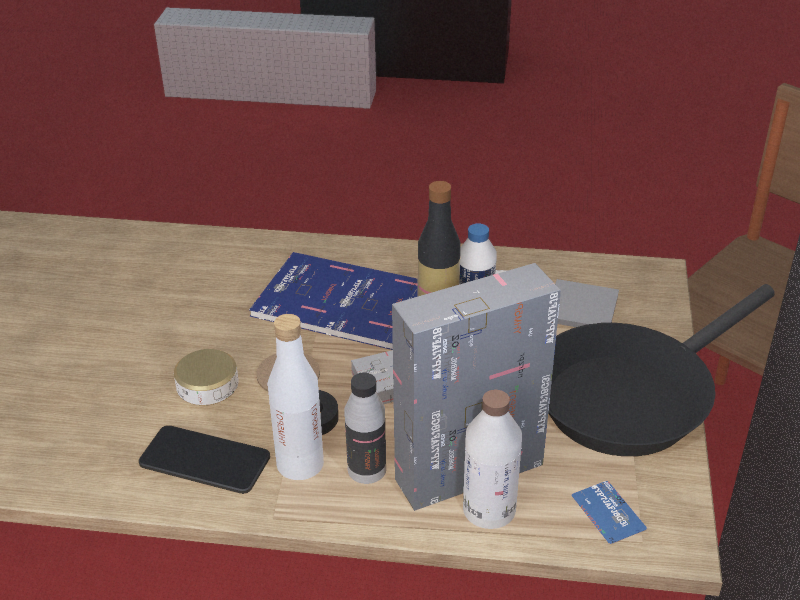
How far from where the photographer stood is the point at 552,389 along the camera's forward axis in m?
1.50

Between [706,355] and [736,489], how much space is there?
0.98 m

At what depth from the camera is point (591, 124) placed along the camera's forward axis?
156.37 inches

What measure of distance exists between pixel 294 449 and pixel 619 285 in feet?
2.02

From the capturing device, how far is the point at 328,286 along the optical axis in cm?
167.2

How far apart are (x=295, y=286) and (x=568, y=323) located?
1.357 feet

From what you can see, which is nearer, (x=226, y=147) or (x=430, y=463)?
(x=430, y=463)

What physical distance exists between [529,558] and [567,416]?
9.45 inches

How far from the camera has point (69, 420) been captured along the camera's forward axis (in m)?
1.47

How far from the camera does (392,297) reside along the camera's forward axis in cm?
165.0

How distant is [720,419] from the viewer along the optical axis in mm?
2776

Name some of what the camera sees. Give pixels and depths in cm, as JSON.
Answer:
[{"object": "phone", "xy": [205, 459], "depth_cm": 140.0}, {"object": "tile", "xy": [585, 303], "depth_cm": 163.9}]

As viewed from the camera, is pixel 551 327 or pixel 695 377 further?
pixel 695 377

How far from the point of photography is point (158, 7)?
190.05 inches

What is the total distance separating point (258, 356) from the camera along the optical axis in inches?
61.79

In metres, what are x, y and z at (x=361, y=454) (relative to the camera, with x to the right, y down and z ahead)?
(-0.047, 0.188, 1.341)

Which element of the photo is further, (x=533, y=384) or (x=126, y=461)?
(x=126, y=461)

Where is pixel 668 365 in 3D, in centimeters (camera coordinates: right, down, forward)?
(37.1, 9.0, 152.0)
